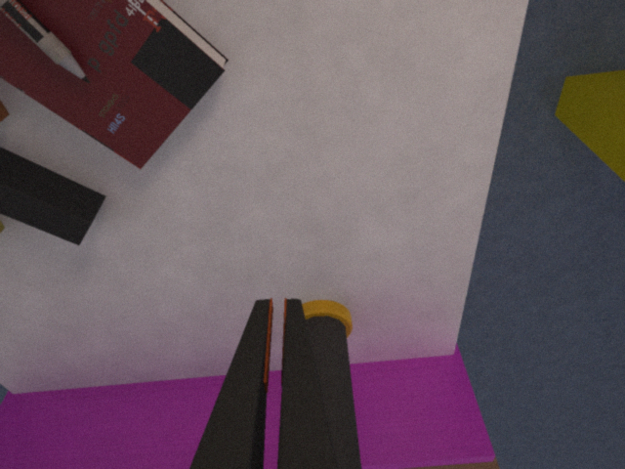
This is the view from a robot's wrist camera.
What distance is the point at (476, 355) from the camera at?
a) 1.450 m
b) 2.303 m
b
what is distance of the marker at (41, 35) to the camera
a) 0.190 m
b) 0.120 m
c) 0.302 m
c
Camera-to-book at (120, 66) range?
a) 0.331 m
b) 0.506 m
a
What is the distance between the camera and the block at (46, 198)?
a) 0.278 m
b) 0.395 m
b
